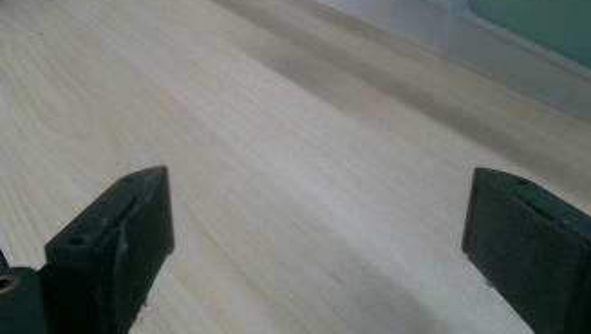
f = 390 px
**Question:** Which is closer to where the photo was taken from, the box wall at (x=443, y=26) or the carton at (x=570, y=6)?
**Answer:** The carton

**Question:** Which is closer to where the photo was taken from, the surface at (x=436, y=199) or the surface at (x=523, y=204)?
**Answer:** The surface at (x=523, y=204)

**Question:** Which is closer to where the photo was taken from, the surface at (x=114, y=260) or the surface at (x=0, y=244)?
**Answer:** The surface at (x=114, y=260)

**Question:** Which is closer to where the photo was taken from, the surface at (x=31, y=116) or the surface at (x=553, y=186)?
**Answer:** The surface at (x=553, y=186)

**Question:** Is the surface at (x=501, y=324) less than 90 millimetres from the camera? Return a boolean.
**Answer:** False

